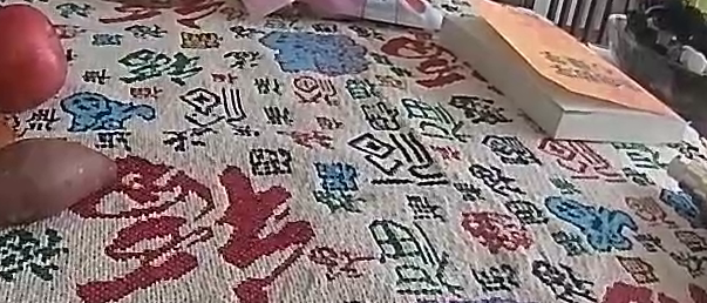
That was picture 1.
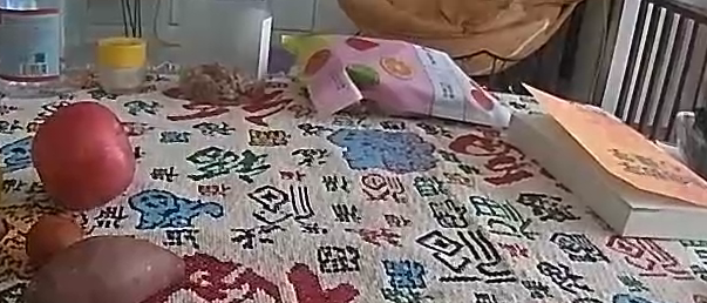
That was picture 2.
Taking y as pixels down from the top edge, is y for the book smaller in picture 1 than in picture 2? yes
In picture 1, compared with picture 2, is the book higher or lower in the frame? higher
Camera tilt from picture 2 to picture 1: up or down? down
